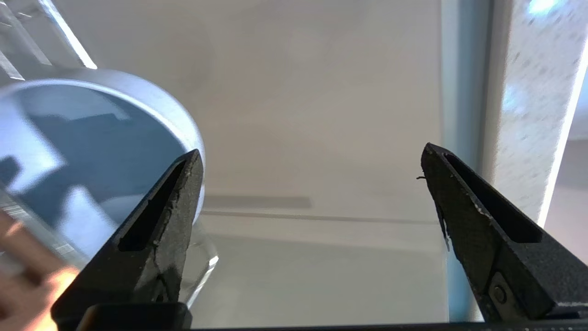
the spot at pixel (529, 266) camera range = 0.065m
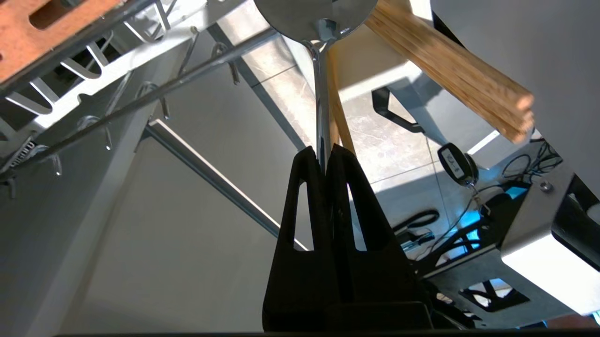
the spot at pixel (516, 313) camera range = 0.359m
